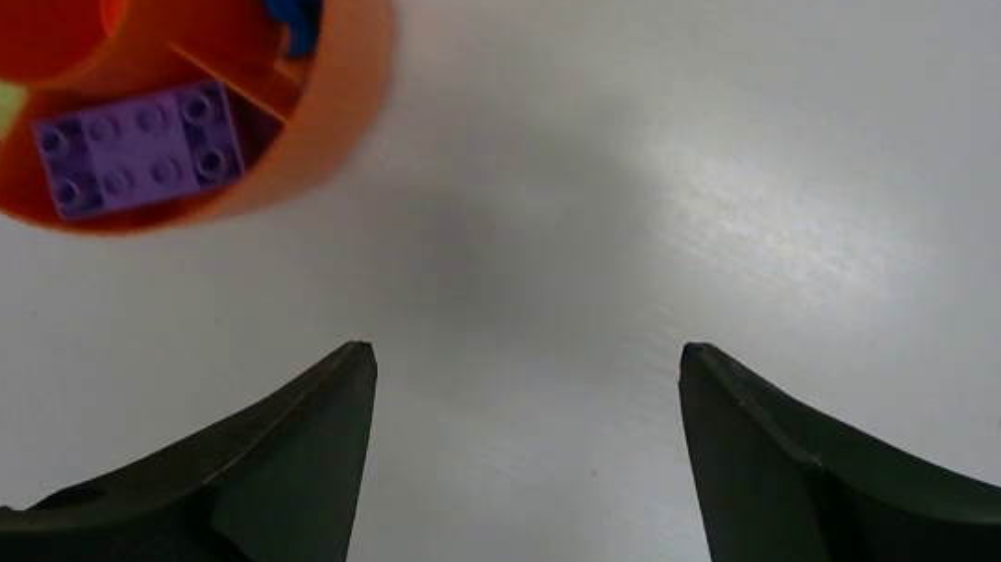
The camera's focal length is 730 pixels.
[request] Would you say the purple lego is wider than 0.02m?
[reply] Yes
[request] Sanity check: how long is the purple lego really? [m]
[reply] 0.058
[request] Looking at this photo, what's the depth of the purple lego? [m]
[reply] 0.223
